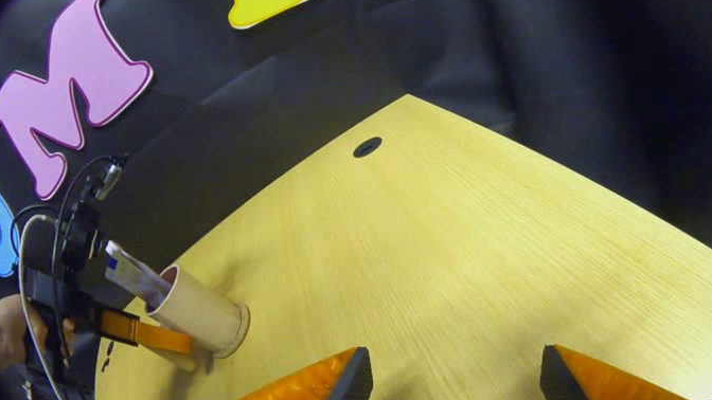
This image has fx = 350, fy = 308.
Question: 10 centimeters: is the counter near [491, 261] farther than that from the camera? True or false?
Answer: true

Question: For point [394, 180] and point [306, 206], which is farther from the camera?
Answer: point [306, 206]

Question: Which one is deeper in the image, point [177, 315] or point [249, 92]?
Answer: point [249, 92]

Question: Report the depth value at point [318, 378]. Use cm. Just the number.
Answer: 12.2

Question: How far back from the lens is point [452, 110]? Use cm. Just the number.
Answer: 65.7

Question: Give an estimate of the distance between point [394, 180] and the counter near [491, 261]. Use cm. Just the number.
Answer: 21.1

